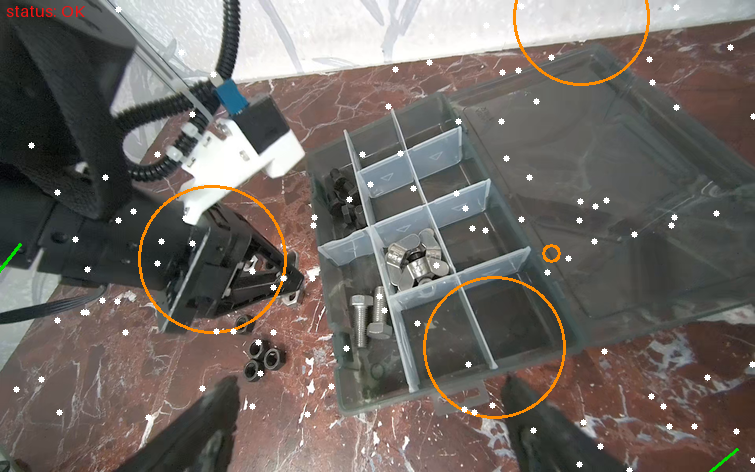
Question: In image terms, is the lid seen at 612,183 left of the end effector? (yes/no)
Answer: no

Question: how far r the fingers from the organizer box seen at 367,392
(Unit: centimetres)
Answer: The gap is 19.8 centimeters.

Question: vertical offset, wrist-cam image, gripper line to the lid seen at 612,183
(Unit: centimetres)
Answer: Jog 1.0 centimeters up.

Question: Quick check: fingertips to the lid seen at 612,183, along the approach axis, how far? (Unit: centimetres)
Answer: 20.5 centimeters ahead.

